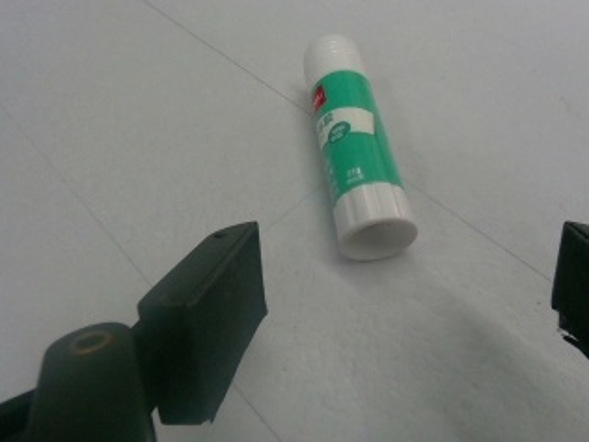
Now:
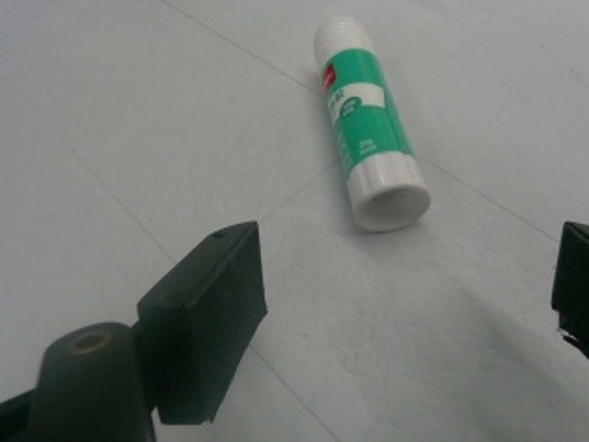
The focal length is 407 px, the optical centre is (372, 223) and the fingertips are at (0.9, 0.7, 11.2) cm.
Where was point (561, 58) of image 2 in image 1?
[552, 85]
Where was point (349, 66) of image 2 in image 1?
[339, 88]
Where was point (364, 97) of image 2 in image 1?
[353, 123]
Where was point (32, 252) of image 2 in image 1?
[3, 270]
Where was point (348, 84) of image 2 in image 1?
[338, 108]
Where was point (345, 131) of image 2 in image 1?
[333, 158]
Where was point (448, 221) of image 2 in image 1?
[434, 251]
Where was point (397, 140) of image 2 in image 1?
[386, 169]
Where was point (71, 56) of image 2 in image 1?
[51, 61]
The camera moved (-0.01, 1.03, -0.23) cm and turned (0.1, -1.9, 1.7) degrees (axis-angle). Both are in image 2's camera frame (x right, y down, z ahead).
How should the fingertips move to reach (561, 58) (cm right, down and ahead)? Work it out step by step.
Match in image 1: (552, 85)
Lens distortion: small
With the camera's turn undone = (552, 85) rotated by (-0.1, 1.9, -1.7) degrees = (564, 78)
Shift in y = 78 - 58 = 20 px
Pixels from centre = 78 - 223 = -145 px
Depth = (focal length · move down - pixels from centre · move ahead) / shift = (407 · 1.03 - (-145) · (-0.23)) / 20 = (419.21 - 33.35) / 20 = 385.86 / 20 = 19.3 cm
Right of the camera ≈ 9.1 cm
Down from the camera ≈ -7.9 cm
From the fingertips = (right, down, depth) - fingertips = (9.1, -7.9, 19.3) - (0.9, 0.7, 11.2) = (8.2, -8.6, 8.1) cm
Between the fingers? no
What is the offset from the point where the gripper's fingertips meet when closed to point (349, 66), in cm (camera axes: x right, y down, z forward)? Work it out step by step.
Match in image 1: (339, 88)
Lens distortion: small
With the camera's turn undone = (339, 88) rotated by (-0.1, 1.9, -1.7) degrees = (349, 90)
Shift in y = 90 - 66 = 24 px
Pixels from centre = 90 - 223 = -133 px
Depth = (focal length · move down - pixels from centre · move ahead) / shift = (407 · 1.03 - (-133) · (-0.23)) / 24 = (419.21 - 30.59) / 24 = 388.62 / 24 = 16.2 cm
Right of the camera = (x - centre x) · depth / focal length = (349 - 372) · 16.2 / 407 = -0.9 cm
Down from the camera = (y - centre y) · depth / focal length = (66 - 223) · 16.2 / 407 = -6.2 cm
From the fingertips = (right, down, depth) - fingertips = (-0.9, -6.2, 16.2) - (0.9, 0.7, 11.2) = (-1.8, -6.9, 5.0) cm
Between the fingers? no
